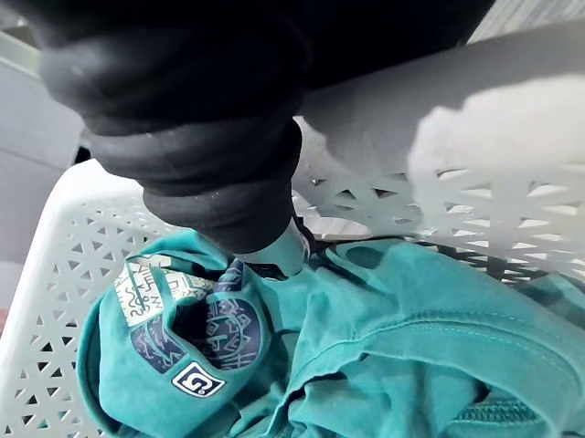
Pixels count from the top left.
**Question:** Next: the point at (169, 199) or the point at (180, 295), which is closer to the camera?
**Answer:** The point at (169, 199)

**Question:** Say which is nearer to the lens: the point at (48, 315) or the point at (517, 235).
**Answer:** The point at (517, 235)

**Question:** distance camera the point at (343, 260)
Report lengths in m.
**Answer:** ~0.130 meters

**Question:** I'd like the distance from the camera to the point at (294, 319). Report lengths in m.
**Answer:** ~0.143 meters

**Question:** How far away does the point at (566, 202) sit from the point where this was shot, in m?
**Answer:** ~0.072 meters

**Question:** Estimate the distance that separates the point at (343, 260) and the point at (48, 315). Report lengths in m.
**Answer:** ~0.199 meters

